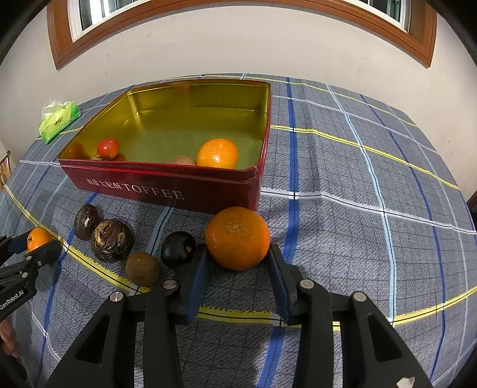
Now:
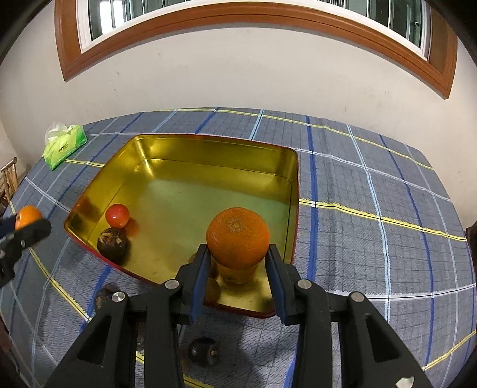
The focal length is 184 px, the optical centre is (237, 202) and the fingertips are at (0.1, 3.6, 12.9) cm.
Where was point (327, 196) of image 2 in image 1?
[304, 125]
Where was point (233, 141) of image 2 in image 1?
[218, 82]
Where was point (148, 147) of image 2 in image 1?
[140, 100]
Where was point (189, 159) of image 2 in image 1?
[176, 105]
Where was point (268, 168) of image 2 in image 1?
[249, 106]
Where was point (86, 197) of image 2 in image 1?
[78, 143]
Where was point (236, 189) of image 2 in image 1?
[219, 122]
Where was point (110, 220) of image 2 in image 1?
[101, 152]
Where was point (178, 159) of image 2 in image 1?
[167, 107]
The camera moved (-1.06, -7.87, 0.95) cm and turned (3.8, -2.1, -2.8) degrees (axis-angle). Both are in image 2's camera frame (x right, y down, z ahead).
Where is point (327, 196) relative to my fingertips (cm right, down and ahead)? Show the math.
Same point in image 1: (304, 125)
Lens distortion: too large to triangulate
Estimated depth ≈ 21.9 cm
Right of the camera ≈ 11.7 cm
Down from the camera ≈ -0.8 cm
From the fingertips = (right, down, depth) - fingertips = (11.7, -0.8, 21.9) - (0.1, 3.6, 12.9) = (11.6, -4.4, 9.0) cm
Between the fingers? no
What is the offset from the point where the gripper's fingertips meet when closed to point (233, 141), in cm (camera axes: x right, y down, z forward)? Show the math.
Same point in image 1: (218, 82)
Lens distortion: too large to triangulate
Estimated depth ≈ 21.5 cm
Right of the camera ≈ -0.5 cm
Down from the camera ≈ -7.4 cm
From the fingertips = (right, down, depth) - fingertips = (-0.5, -7.4, 21.5) - (0.1, 3.6, 12.9) = (-0.6, -11.0, 8.6) cm
Between the fingers? no
